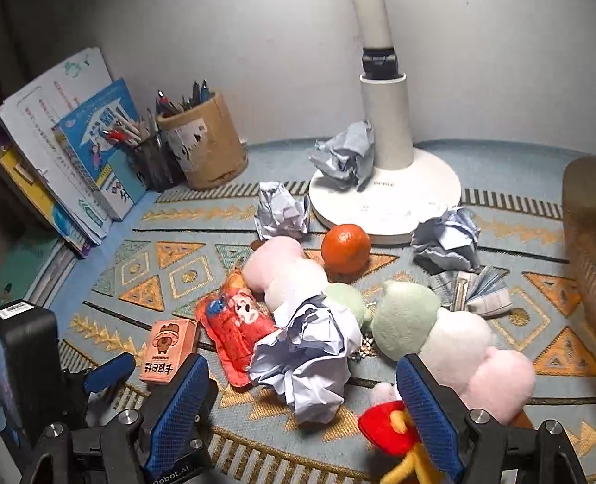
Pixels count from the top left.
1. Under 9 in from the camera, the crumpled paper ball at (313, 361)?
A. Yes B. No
A. Yes
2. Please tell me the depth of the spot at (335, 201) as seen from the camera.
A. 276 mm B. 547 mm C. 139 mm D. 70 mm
A. 276 mm
